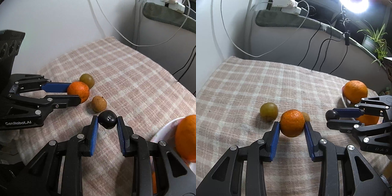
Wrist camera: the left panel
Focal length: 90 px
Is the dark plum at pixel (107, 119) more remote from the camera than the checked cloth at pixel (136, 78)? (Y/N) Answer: N.
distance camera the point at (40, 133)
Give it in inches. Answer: Measured from the camera, the point at (40, 133) is 6.0 inches away.
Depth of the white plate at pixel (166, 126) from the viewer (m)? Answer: The range from the camera to the white plate at pixel (166, 126) is 0.104 metres.
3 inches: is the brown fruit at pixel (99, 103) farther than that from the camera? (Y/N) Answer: Y.
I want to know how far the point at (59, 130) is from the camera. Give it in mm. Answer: The camera is separated from the point at (59, 130) by 156 millimetres.
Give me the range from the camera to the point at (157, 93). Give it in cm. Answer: From where the picture was taken, the point at (157, 93) is about 17.5 centimetres away.
